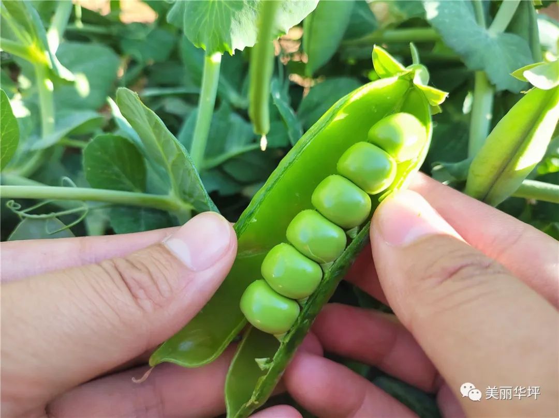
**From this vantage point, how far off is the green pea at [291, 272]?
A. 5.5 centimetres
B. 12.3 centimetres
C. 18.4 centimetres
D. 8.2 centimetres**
B.

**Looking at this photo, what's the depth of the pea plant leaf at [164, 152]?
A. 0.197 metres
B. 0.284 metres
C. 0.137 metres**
C.

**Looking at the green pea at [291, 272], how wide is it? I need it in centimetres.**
1.1 centimetres

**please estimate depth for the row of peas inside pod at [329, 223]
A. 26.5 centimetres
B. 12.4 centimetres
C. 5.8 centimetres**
B.

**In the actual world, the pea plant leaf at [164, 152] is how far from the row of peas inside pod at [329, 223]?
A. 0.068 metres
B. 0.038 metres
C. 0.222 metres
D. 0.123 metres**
B.

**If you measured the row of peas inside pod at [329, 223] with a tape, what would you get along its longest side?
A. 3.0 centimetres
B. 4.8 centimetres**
B.

